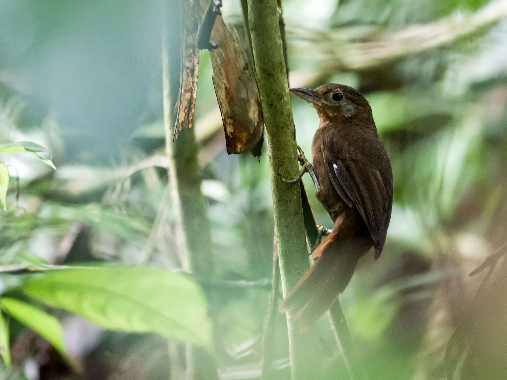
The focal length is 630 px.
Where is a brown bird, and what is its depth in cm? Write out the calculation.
Location: (342, 196)
Edge pixels: (308, 328), (355, 91)
Size in pixels = sqrt((355 - 308)^2 + (328 - 91)^2) = 242 px
Physical size ≈ 18.4 cm
Distance = focal length * physical size / size in pixels = 630 * 18.4 / 242 = 47.9 cm
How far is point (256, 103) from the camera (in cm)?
35.2
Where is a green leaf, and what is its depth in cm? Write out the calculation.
Location: (131, 300)
Edge pixels: (26, 283), (208, 317)
Size in pixels = sqrt((208 - 26)^2 + (317 - 283)^2) = 185 px
Physical size ≈ 11.0 cm
Distance = focal length * physical size / size in pixels = 630 * 11.0 / 185 = 37.5 cm
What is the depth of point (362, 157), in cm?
48.9
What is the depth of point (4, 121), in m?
0.541
